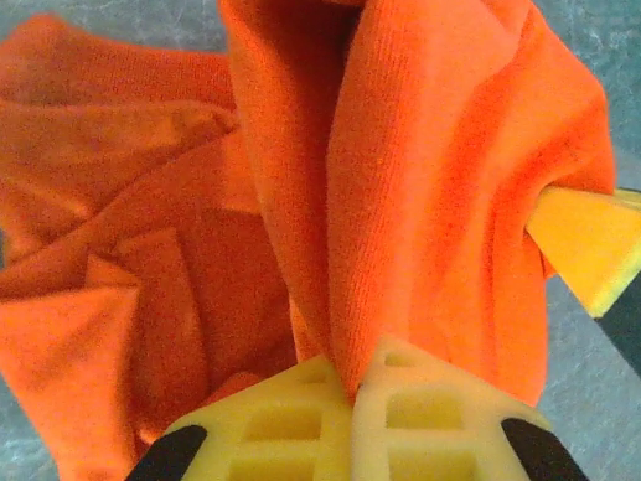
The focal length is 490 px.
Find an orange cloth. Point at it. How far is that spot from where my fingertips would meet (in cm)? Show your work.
Where the fingertips would meet: at (354, 365), depth ≈ 9.4 cm
Orange cloth: at (352, 165), depth ≈ 7.7 cm
Ahead = object depth - fingertip depth = 7.7 - 9.4 = -1.7 cm
Right of the fingertips ≈ -0.1 cm
Down from the fingertips ≈ -3.8 cm
Straight-line distance = √(ahead² + right² + down²) = √((-1.7)² + (-0.1)² + (-3.8)²) = 4.2 cm
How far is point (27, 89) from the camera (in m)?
0.130
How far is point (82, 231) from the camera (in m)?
0.139
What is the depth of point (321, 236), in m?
0.089
